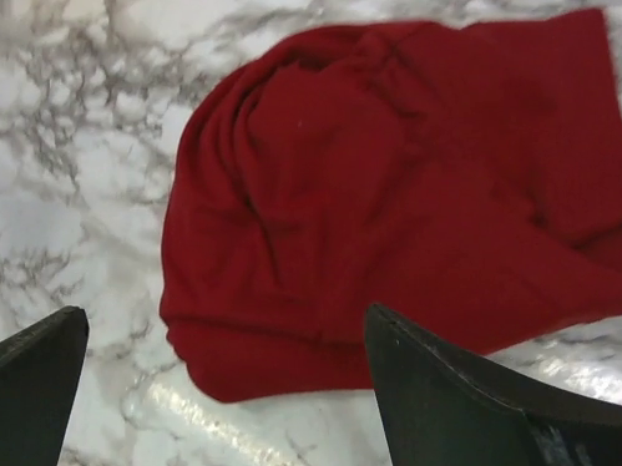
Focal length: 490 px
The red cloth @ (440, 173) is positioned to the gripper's right.
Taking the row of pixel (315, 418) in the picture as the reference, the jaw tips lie above it.
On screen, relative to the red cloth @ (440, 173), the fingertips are lower.
